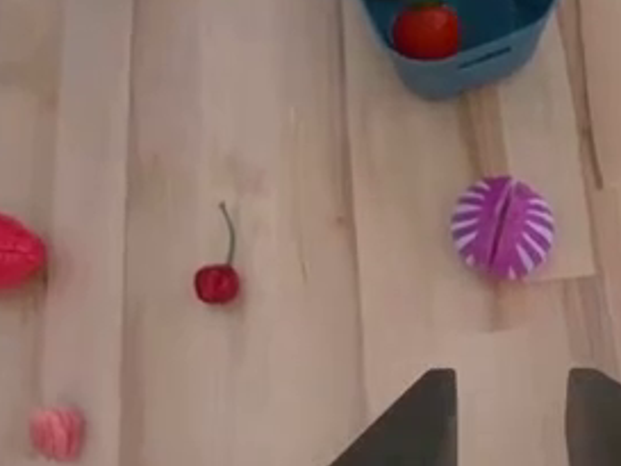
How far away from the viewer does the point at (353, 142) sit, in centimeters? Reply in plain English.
The z-distance from the camera to the point at (353, 142) is 46 centimeters.

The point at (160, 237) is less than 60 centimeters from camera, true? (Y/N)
Y

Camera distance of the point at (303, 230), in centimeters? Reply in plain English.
From where the picture was taken, the point at (303, 230) is about 44 centimeters away.

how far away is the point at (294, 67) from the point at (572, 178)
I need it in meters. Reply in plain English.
The distance of the point at (572, 178) from the point at (294, 67) is about 0.19 meters.

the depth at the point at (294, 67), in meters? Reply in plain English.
Seen from the camera, the point at (294, 67) lies at a depth of 0.48 meters.

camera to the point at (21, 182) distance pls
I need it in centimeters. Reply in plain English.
The estimated depth of the point at (21, 182) from the camera is 50 centimeters.

